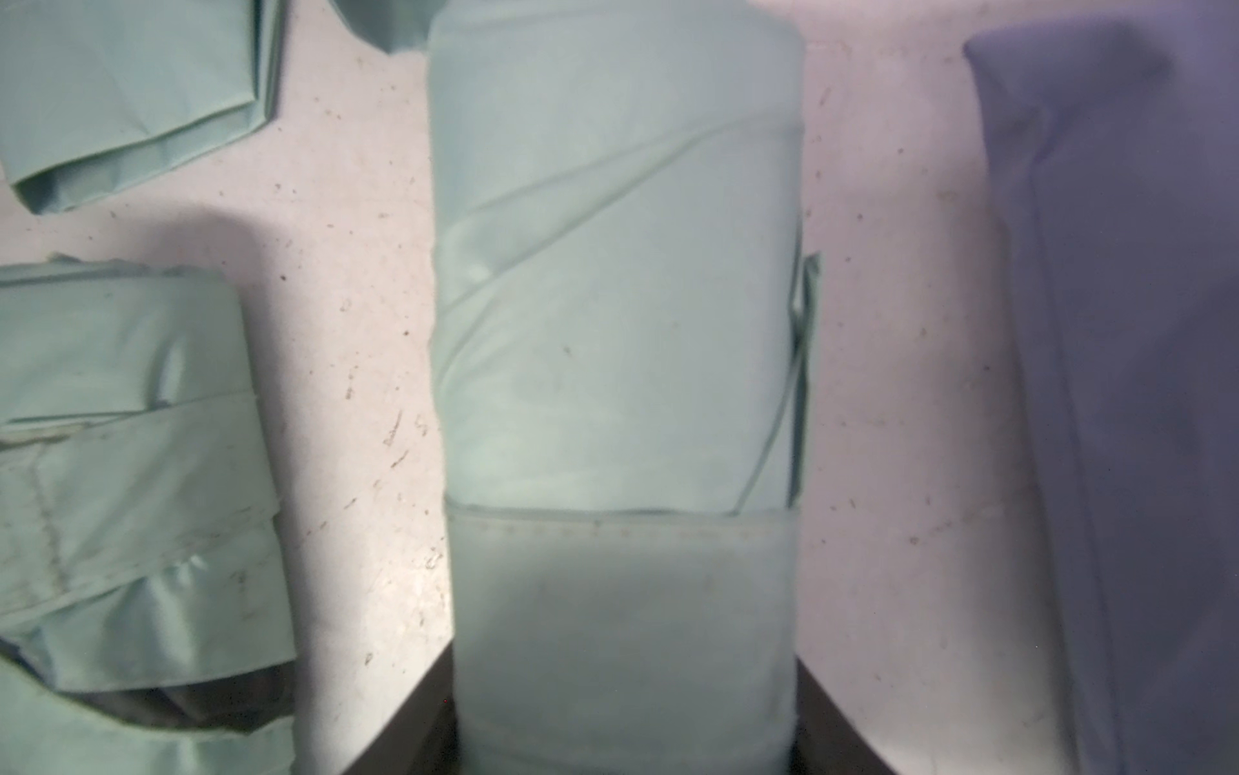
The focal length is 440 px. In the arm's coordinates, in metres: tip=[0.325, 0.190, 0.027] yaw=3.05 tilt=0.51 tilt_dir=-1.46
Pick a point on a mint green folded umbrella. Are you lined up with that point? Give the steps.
Mint green folded umbrella: pixel (615, 303)
Where the gripper would land: (620, 603)
Offset right in the picture ≈ 0.004 m
Offset up in the picture ≈ 0.059 m
Picture right, in the arm's axes = (cos(yaw), sin(yaw)) = (cos(3.05), sin(3.05)) = (-0.996, 0.091)
Picture up, in the arm's axes = (-sin(yaw), cos(yaw)) = (-0.091, -0.996)
Move = offset right × picture right + offset up × picture up = 0.004 × (-0.996, 0.091) + 0.059 × (-0.091, -0.996) = (-0.009, -0.058) m
New position = tip + move = (0.325, 0.190) + (-0.009, -0.058) = (0.316, 0.132) m
Length of the move = √((-0.009)² + (-0.058)²) = 0.059 m
Lined up (within 0.02 m)? 0.059 ≥ 0.02, so no
